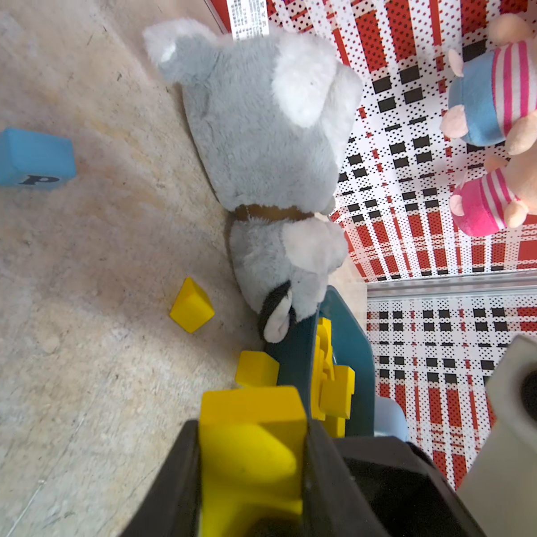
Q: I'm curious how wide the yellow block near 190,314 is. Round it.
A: 3 cm.
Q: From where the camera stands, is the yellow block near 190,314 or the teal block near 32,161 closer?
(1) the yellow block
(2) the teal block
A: (2) the teal block
